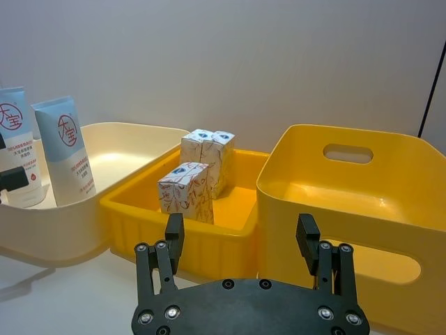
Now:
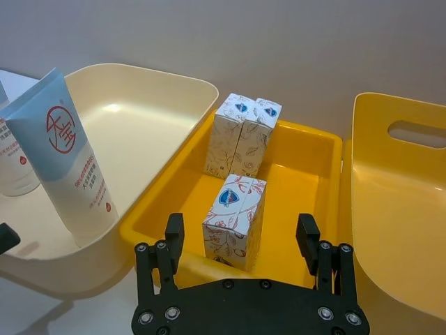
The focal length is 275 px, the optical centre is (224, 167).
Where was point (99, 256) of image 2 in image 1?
[81, 218]
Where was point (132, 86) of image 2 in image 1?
[126, 139]
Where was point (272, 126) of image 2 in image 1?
[224, 143]
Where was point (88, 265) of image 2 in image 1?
[71, 225]
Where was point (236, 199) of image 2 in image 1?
[183, 171]
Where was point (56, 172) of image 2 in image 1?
[59, 156]
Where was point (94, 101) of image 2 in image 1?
[95, 151]
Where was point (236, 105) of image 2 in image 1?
[199, 134]
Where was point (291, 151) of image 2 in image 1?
[248, 173]
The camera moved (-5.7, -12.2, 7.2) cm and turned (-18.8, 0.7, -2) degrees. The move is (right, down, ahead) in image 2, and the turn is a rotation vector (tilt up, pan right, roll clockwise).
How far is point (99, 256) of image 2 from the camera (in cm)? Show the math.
Match in image 1: (81, 218)
Lens distortion: small
With the camera's turn undone = (81, 218) rotated by (18.8, -0.7, 2) degrees = (77, 122)
Shift in y = 122 - 256 = -134 px
Pixels from centre = 122 - 167 = -45 px
Depth = (focal length × move down - pixels from centre × move ahead) / shift = (275 × (-12.2) - (-45) × 7.2) / (-134) = (-3355 - (-324)) / (-134) = -3031 / (-134) = 22.6 cm
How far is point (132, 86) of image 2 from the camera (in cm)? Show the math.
Match in image 1: (126, 139)
Lens distortion: small
With the camera's turn undone = (126, 139) rotated by (18.8, -0.7, 2) degrees = (115, 37)
Shift in y = 37 - 86 = -49 px
Pixels from centre = 37 - 167 = -130 px
Depth = (focal length × move down - pixels from centre × move ahead) / shift = (275 × (-12.2) - (-130) × 7.2) / (-49) = (-3355 - (-936)) / (-49) = -2419 / (-49) = 49.4 cm
